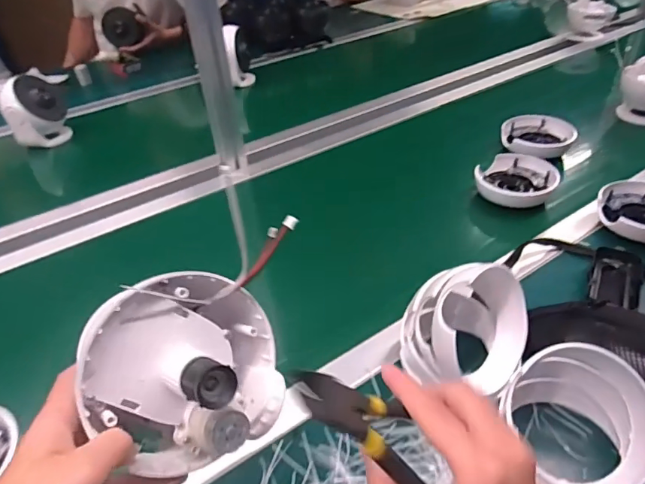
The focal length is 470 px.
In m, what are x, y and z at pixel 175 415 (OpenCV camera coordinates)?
(-0.088, 0.105, 0.280)

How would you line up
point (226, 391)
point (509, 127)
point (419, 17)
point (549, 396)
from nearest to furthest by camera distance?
point (226, 391), point (549, 396), point (509, 127), point (419, 17)

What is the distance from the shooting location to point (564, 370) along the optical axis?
433mm

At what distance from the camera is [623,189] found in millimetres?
671

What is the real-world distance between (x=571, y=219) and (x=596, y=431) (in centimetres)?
34.6

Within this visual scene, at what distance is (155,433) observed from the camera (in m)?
0.283

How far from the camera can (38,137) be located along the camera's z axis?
978 mm

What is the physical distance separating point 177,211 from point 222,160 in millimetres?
121

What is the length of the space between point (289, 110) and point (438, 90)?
0.467 m

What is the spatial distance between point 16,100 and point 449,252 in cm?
99.8

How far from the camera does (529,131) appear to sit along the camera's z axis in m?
0.851

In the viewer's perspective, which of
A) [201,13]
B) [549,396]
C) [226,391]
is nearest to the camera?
[226,391]

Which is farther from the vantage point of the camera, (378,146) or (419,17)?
(419,17)

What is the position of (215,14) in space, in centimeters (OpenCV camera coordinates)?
(-16.1, -34.2, 70.0)

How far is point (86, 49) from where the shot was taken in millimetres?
1799

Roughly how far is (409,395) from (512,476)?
0.060 meters

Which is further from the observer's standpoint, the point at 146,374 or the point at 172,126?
the point at 172,126

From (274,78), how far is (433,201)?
0.577 m

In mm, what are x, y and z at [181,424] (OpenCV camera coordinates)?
(-85, 110, 281)

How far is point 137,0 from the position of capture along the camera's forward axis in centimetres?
153.5

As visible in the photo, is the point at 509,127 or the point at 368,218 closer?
the point at 509,127

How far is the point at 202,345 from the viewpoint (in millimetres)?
290

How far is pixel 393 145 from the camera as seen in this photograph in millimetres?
1116
